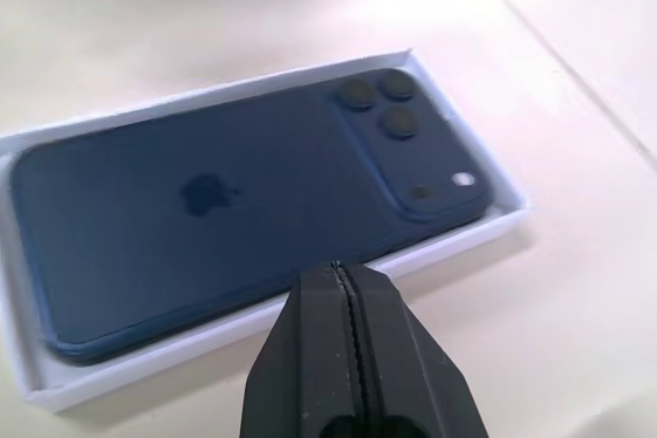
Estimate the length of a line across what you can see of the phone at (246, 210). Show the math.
Real span ≈ 15.3 cm
Edges: (27, 263), (470, 157)
Apparent span = √((470 - 27)² + (263 - 157)²) = 456 px
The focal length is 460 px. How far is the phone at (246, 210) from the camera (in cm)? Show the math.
Depth = focal length · real span / apparent span = 460 · 15.3 / 456 = 15.4 cm
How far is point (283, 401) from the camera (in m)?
0.061
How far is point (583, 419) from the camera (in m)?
0.151
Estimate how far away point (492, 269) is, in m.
0.171
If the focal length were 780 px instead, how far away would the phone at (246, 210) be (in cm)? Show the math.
Depth = focal length · real span / apparent span = 780 · 15.3 / 456 = 26.2 cm
